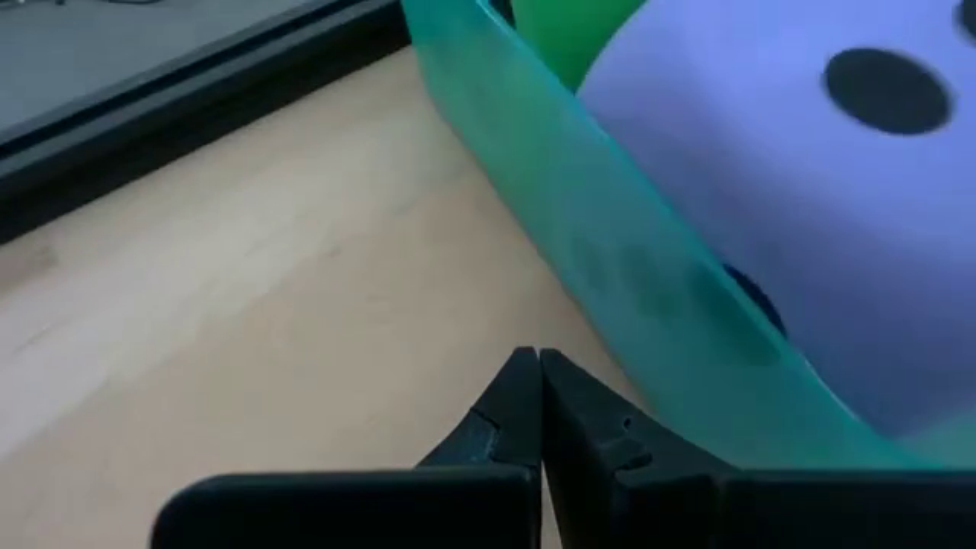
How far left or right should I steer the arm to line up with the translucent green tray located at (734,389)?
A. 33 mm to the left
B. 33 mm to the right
B. 33 mm to the right

